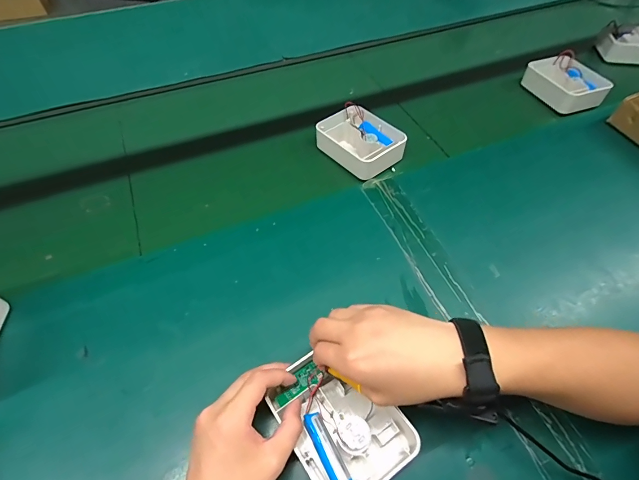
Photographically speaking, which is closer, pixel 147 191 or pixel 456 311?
pixel 456 311

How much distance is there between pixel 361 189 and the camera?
53.9 cm

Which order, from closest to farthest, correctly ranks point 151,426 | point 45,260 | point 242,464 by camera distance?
point 242,464
point 151,426
point 45,260

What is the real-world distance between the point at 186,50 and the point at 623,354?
38.58 inches

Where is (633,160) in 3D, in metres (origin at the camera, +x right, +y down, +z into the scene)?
(0.518, -0.131, 0.584)

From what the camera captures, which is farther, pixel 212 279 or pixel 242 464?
pixel 212 279

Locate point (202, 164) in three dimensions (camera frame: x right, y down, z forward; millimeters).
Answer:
(-192, -123, 579)

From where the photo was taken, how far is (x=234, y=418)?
0.29 metres

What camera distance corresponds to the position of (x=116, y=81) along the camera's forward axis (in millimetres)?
775

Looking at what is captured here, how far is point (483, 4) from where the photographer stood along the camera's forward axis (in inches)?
35.14

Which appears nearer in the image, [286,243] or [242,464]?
[242,464]

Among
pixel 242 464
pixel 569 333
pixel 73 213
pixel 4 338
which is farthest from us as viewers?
pixel 73 213

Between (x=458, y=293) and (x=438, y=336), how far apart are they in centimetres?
16.8

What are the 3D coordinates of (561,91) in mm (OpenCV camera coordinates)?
(435, -266, 638)

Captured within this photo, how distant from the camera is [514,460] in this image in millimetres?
347

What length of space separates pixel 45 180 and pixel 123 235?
196 millimetres

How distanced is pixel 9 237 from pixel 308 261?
1.401 feet

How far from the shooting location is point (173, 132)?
0.63 metres

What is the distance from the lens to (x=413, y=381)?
0.28m

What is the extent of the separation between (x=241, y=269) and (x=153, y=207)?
0.610 ft

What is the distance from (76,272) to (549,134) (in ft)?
2.54

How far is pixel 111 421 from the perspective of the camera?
14.51 inches

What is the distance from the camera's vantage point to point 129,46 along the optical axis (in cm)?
88.7
